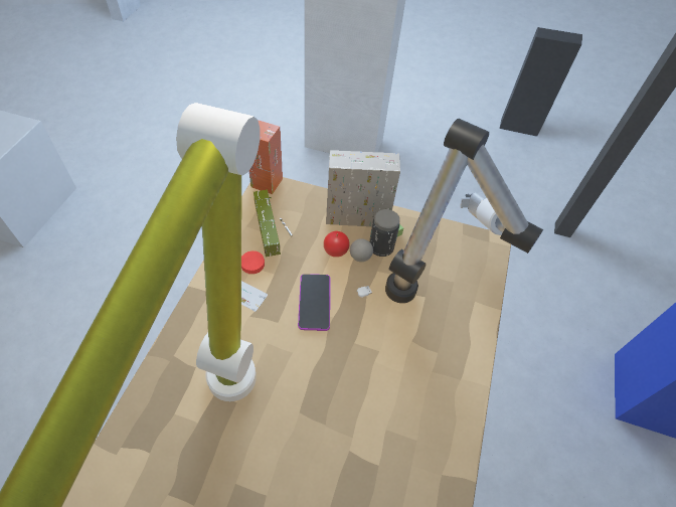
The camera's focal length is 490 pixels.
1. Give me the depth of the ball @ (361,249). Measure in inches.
roughly 46.3 inches
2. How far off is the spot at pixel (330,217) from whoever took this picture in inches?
roughly 49.7 inches
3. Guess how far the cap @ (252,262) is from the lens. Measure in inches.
roughly 46.5 inches
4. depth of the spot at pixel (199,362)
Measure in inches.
roughly 35.4 inches
